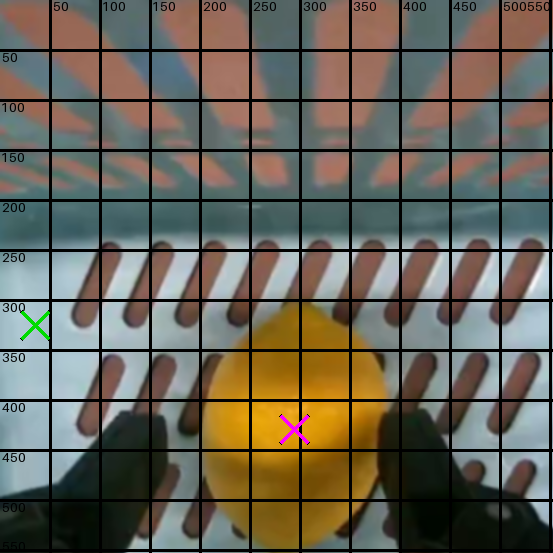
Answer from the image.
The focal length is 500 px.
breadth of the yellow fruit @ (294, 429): 7.2cm
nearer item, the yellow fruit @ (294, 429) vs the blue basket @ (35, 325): The yellow fruit
